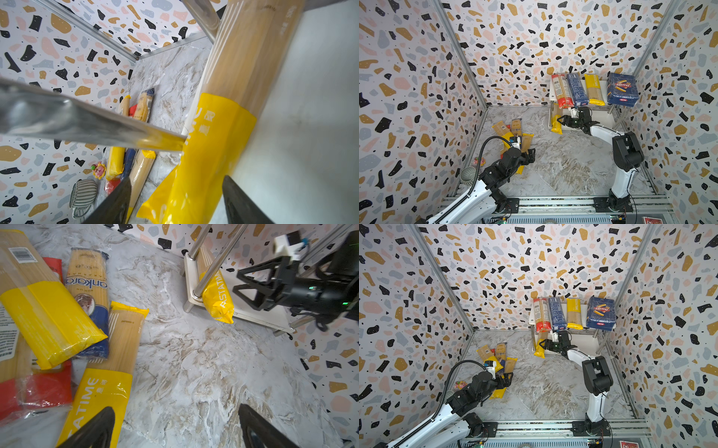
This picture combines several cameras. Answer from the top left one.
The chrome shelf leg at (87, 124) is positioned to the gripper's left.
The arm brings its fingertips to the yellow PASTATIME bag at (210, 155) by translating the gripper 1.3 inches to the right, 0.0 inches up and 1.0 inches forward.
Looking down the gripper's axis, the fingertips are behind the chrome shelf leg at (87, 124) by 0.9 inches.
